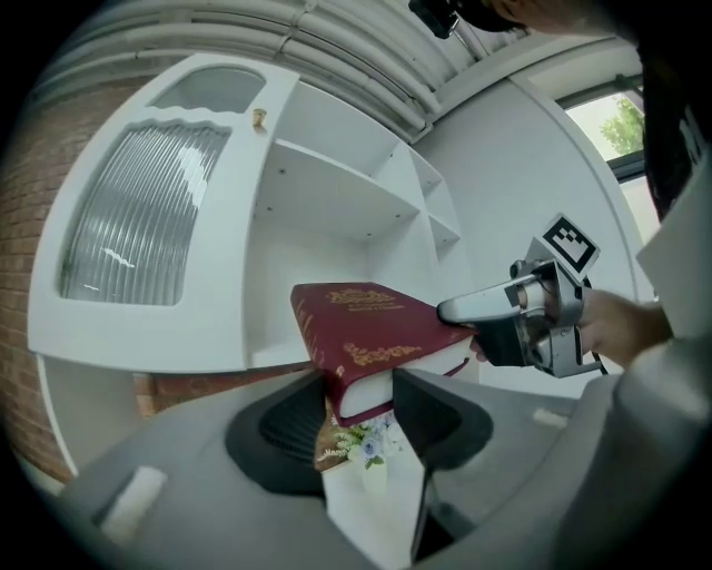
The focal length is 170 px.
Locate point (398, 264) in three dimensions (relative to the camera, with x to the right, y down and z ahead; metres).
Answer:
(0.122, -0.063, 0.488)

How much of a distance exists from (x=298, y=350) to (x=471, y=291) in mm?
619

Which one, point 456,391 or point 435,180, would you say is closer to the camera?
point 456,391

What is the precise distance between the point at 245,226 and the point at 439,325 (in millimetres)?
214

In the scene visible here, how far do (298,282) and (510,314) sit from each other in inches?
16.93

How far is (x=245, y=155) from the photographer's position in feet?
0.513

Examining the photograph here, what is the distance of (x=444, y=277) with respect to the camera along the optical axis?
63.7 centimetres

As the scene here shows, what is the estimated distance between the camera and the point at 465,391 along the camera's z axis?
6.5 centimetres

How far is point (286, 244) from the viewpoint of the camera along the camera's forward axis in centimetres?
42.9

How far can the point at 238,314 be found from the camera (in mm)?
135

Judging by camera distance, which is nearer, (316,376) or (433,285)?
(316,376)

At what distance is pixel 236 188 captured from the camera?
0.485ft

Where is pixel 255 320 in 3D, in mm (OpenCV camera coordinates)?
(-238, 80, 351)

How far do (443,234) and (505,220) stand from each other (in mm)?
476

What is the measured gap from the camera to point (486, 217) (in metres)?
0.740

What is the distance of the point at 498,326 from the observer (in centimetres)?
12.7

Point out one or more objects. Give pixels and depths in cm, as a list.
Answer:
- book (367, 333): 12.6 cm
